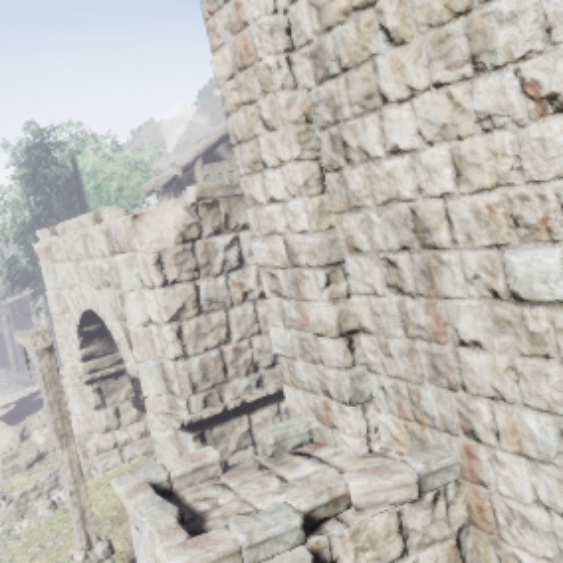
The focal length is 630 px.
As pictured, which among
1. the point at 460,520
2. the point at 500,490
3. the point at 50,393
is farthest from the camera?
the point at 50,393

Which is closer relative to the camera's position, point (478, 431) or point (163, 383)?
point (478, 431)

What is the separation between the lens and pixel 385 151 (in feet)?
18.4

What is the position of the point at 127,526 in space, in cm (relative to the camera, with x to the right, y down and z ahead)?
(-311, 488, 1244)

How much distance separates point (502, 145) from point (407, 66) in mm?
1095

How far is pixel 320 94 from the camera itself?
618 cm

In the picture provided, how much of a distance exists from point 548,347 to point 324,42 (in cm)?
332

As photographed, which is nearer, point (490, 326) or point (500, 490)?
point (490, 326)

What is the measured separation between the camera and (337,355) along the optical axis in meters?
6.54

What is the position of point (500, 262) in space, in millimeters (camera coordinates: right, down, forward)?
(1587, -140, 4856)

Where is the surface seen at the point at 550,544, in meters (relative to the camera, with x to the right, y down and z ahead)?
(2.04, 2.03, 5.13)

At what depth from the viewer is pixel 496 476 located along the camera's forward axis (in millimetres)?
5443

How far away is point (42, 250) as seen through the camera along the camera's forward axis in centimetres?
1527

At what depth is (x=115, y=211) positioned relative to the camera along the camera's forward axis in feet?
36.7

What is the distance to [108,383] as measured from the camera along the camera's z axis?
1544 cm

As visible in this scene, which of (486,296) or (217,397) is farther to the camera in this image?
(217,397)

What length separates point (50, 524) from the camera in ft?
45.9

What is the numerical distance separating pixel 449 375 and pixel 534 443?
877mm

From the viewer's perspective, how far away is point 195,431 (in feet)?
34.7

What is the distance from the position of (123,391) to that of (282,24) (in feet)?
37.9

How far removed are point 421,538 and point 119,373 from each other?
1123 centimetres

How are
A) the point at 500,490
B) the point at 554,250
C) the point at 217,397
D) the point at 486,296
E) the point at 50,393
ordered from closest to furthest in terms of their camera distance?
the point at 554,250, the point at 486,296, the point at 500,490, the point at 50,393, the point at 217,397

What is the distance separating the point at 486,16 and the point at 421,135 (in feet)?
3.35
